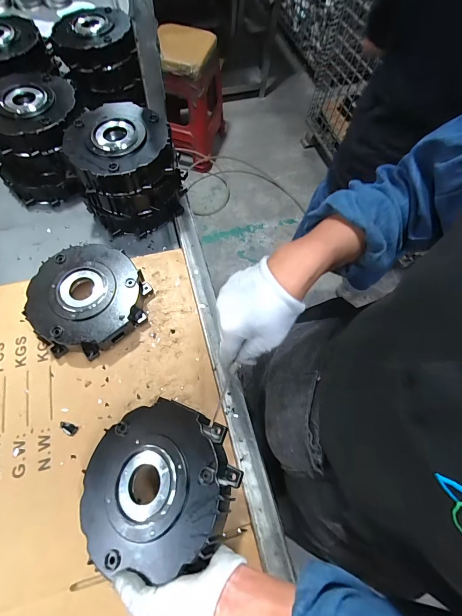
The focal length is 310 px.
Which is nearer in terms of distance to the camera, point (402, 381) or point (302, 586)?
point (402, 381)

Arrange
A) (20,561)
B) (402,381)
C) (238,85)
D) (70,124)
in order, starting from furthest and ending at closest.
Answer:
(238,85), (70,124), (20,561), (402,381)

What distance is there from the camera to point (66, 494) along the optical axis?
0.422m

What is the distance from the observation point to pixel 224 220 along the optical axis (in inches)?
61.41

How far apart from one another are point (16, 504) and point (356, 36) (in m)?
2.098

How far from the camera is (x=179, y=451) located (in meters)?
0.371

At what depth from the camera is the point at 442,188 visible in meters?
0.275

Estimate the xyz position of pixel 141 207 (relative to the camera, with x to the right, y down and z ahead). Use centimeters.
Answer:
(-15.9, -17.9, 52.8)

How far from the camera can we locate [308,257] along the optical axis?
293mm

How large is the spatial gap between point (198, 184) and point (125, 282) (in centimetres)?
134.0

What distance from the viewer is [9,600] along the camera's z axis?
382mm

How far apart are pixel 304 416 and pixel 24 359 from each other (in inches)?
16.37

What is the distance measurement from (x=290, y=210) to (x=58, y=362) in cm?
145.9

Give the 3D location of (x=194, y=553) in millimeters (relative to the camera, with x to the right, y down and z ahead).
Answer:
(-37, 238, 328)

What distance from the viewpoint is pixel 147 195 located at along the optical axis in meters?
0.507

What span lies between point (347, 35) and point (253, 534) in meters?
2.170

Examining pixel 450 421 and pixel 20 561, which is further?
pixel 20 561

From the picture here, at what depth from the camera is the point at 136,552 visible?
33.9cm

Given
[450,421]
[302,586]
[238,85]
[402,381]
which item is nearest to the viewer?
[450,421]

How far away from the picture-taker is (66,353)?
476 mm

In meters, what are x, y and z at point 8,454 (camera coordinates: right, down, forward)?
(-0.304, 0.197, 0.429)

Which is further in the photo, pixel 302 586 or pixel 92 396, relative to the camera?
pixel 92 396

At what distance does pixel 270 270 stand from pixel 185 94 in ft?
4.497
